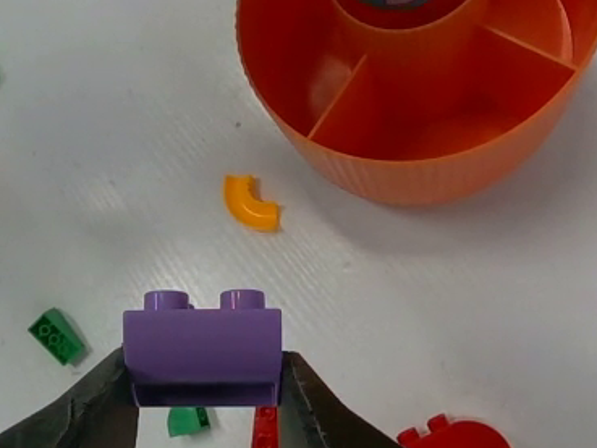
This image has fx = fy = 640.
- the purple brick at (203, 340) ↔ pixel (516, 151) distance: 191 mm
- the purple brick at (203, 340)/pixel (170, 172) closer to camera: the purple brick at (203, 340)
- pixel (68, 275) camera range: 386 mm
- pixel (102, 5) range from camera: 423 mm
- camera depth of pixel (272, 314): 123 mm
